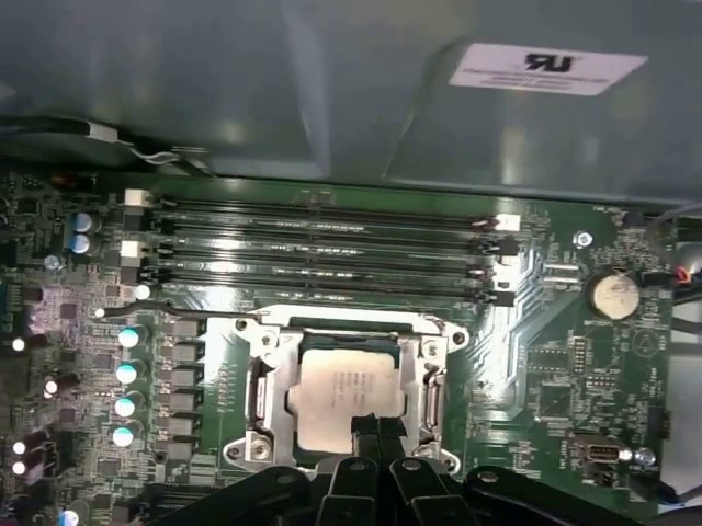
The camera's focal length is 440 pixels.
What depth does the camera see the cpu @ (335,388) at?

The camera is 0.182 meters from the cpu @ (335,388).

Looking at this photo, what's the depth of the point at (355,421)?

About 0.156 meters from the camera.

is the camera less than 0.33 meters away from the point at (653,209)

yes

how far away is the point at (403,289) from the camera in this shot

That's 0.189 meters.

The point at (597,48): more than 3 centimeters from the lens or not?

yes

